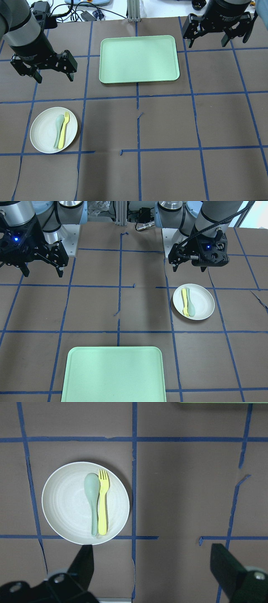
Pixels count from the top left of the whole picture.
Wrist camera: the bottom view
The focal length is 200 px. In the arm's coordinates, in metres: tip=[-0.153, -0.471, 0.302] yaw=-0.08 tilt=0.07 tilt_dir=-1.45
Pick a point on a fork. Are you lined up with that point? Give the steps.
Fork: pixel (103, 507)
Spot straight below the gripper: (143, 481)
Error right in the image ≈ -0.096 m
Error up in the image ≈ -0.057 m
Image right, in the arm's axes = (cos(yaw), sin(yaw)) = (cos(-0.08), sin(-0.08)) = (0.997, -0.080)
Image up, in the arm's axes = (-sin(yaw), cos(yaw)) = (0.080, 0.997)
Move = error right · image right + error up · image up = -0.096 · (0.997, -0.080) + (-0.057) · (0.080, 0.997) = (-0.100, -0.049) m
Goal = tip + move = (-0.153, -0.471) + (-0.100, -0.049) = (-0.253, -0.520) m
Distance to move = √((-0.100)² + (-0.049)²) = 0.111 m
Lined up (within 0.02 m)? 0.111 ≥ 0.02, so no
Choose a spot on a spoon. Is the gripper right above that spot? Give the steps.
Spoon: pixel (92, 498)
Spot straight below the gripper: (143, 481)
Error right in the image ≈ -0.118 m
Error up in the image ≈ -0.034 m
Image right, in the arm's axes = (cos(yaw), sin(yaw)) = (cos(-0.08), sin(-0.08)) = (0.997, -0.080)
Image up, in the arm's axes = (-sin(yaw), cos(yaw)) = (0.080, 0.997)
Move = error right · image right + error up · image up = -0.118 · (0.997, -0.080) + (-0.034) · (0.080, 0.997) = (-0.120, -0.024) m
Goal = tip + move = (-0.153, -0.471) + (-0.120, -0.024) = (-0.273, -0.495) m
Distance to move = √((-0.120)² + (-0.024)²) = 0.122 m
Lined up (within 0.02 m)? 0.122 ≥ 0.02, so no
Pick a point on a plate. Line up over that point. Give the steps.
Plate: pixel (67, 507)
Spot straight below the gripper: (143, 481)
Error right in the image ≈ -0.184 m
Error up in the image ≈ -0.059 m
Image right, in the arm's axes = (cos(yaw), sin(yaw)) = (cos(-0.08), sin(-0.08)) = (0.997, -0.080)
Image up, in the arm's axes = (-sin(yaw), cos(yaw)) = (0.080, 0.997)
Move = error right · image right + error up · image up = -0.184 · (0.997, -0.080) + (-0.059) · (0.080, 0.997) = (-0.188, -0.044) m
Goal = tip + move = (-0.153, -0.471) + (-0.188, -0.044) = (-0.341, -0.515) m
Distance to move = √((-0.188)² + (-0.044)²) = 0.193 m
Lined up to begin with (within 0.02 m)? 0.193 ≥ 0.02, so no
